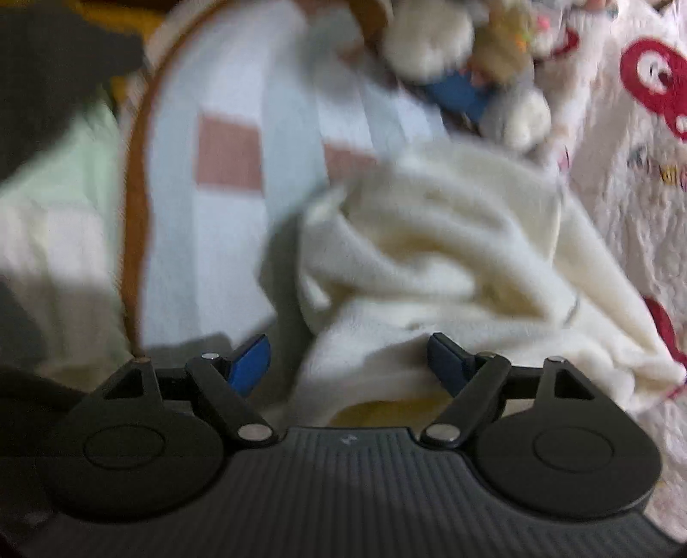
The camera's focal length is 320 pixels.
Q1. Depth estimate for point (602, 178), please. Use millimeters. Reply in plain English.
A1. The camera is separated from point (602, 178) by 415 millimeters.

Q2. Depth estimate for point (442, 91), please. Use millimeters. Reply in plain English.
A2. The camera is separated from point (442, 91) by 433 millimeters.

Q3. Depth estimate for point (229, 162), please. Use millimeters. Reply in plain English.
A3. The camera is separated from point (229, 162) by 196 millimeters.

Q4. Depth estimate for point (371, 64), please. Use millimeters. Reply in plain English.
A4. The camera is separated from point (371, 64) by 346 millimeters.

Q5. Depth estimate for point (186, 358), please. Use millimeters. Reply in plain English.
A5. The camera is separated from point (186, 358) by 148 millimeters.

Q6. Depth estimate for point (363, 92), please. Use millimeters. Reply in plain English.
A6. The camera is separated from point (363, 92) by 322 millimeters.

